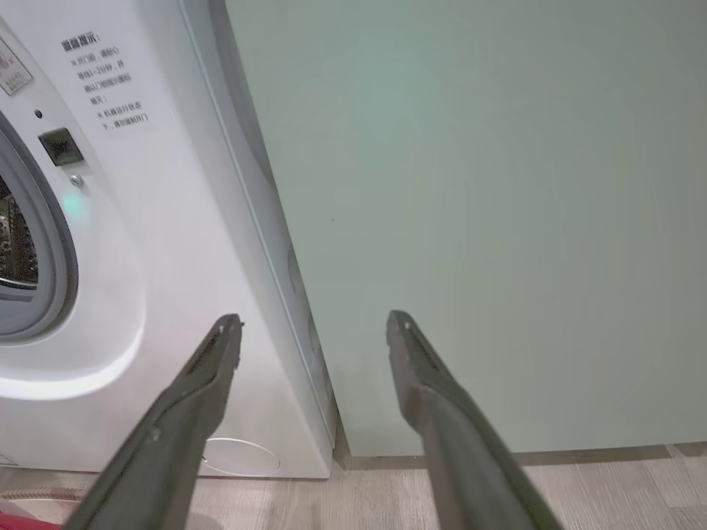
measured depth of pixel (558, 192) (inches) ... 9
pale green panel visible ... yes
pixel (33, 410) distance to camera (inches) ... 15
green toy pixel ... not found
